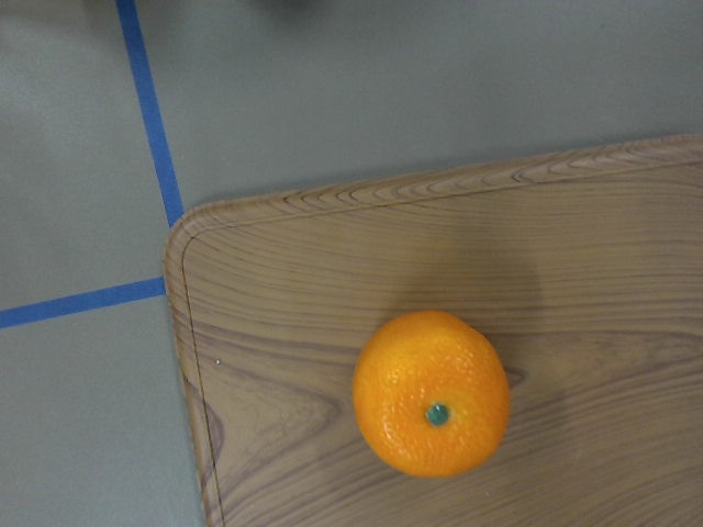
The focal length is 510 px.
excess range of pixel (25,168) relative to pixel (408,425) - 7 cm
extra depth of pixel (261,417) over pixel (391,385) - 6 cm
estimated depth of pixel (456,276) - 26 cm
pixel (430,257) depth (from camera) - 26 cm
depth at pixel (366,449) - 27 cm
